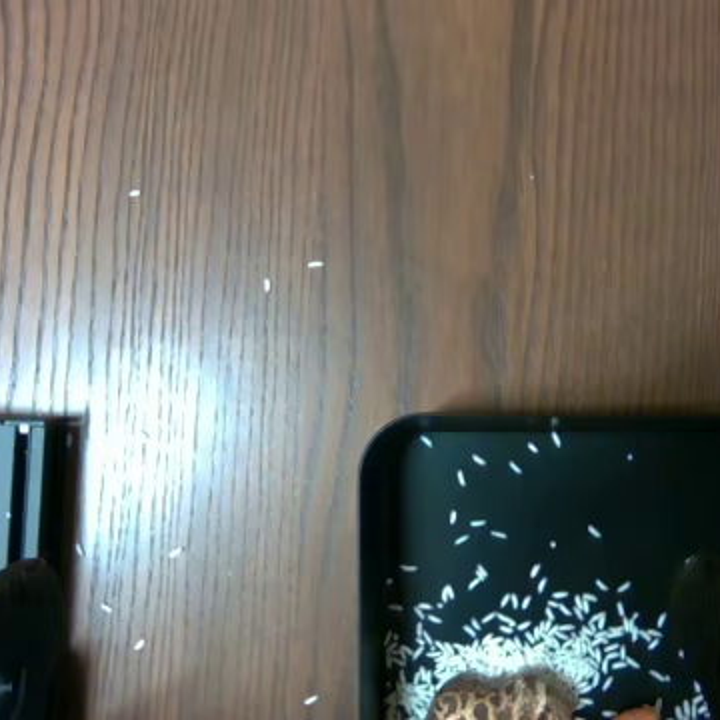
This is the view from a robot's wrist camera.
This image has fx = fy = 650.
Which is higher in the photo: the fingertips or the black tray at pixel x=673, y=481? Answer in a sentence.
The black tray at pixel x=673, y=481 is higher in the photo.
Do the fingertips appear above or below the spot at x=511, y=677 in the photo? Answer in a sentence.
In the photo, the fingertips are above the spot at x=511, y=677.
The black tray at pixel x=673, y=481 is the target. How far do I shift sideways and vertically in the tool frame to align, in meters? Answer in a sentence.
Shift 0.135 m to the right and 0.101 m down.
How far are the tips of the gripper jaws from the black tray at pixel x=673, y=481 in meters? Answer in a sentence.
The black tray at pixel x=673, y=481 is 0.235 m away.
